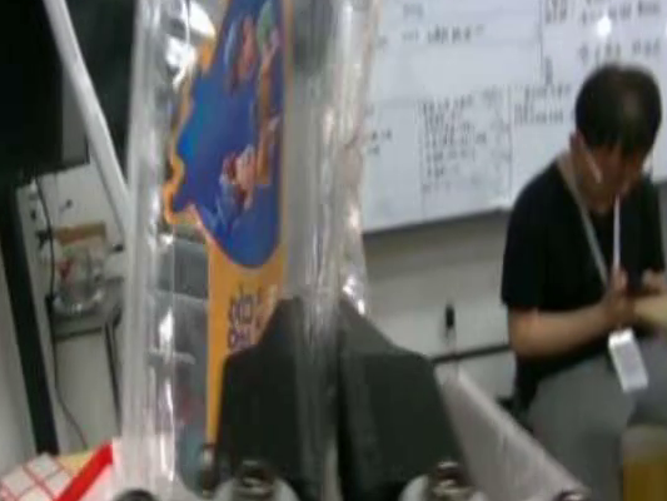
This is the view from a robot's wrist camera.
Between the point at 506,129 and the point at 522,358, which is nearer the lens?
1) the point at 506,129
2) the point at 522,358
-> 2
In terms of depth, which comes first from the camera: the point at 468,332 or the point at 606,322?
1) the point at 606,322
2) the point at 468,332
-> 1
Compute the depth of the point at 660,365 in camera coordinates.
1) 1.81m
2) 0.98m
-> 1
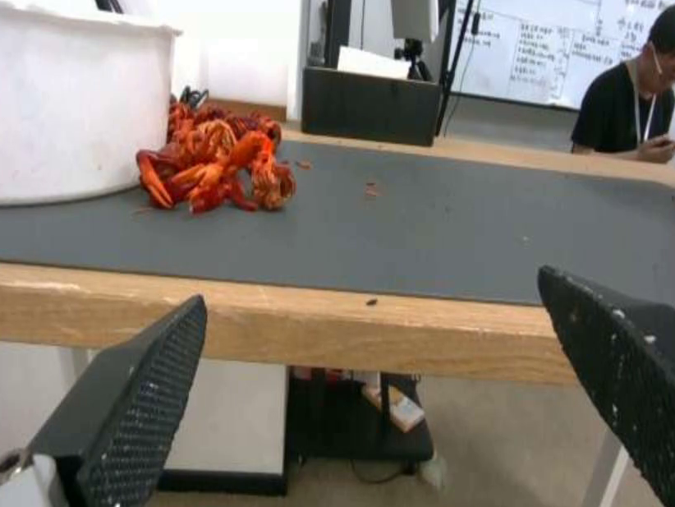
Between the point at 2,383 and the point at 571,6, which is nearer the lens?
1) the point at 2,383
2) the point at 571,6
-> 1
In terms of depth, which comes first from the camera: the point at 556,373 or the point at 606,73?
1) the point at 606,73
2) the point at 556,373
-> 2
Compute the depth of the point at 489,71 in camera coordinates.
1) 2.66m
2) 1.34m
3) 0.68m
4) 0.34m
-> 1
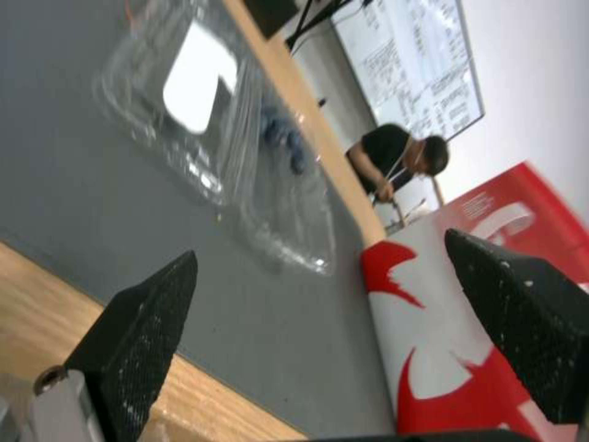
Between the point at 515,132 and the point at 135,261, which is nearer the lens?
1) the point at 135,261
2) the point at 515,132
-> 1
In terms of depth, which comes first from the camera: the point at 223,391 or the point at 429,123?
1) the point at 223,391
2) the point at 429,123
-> 1
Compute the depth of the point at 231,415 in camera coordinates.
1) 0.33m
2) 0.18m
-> 2
